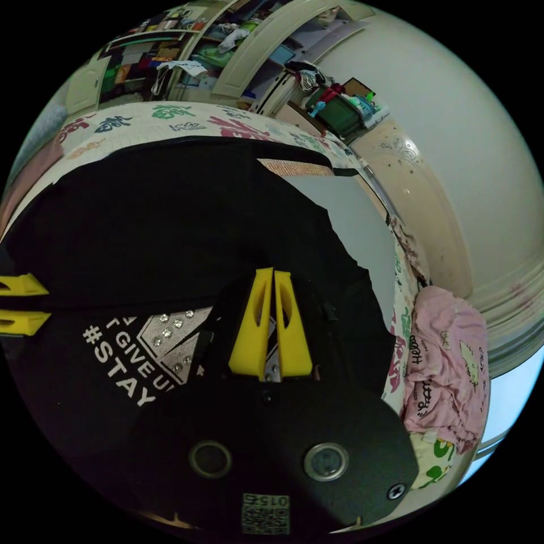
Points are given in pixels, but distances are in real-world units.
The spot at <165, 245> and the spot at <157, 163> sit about fourteen centimetres from each other.
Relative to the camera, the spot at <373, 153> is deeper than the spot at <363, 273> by ninety-three centimetres.
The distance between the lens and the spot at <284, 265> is twenty-four centimetres.
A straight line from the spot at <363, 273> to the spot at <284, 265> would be twenty-seven centimetres long.
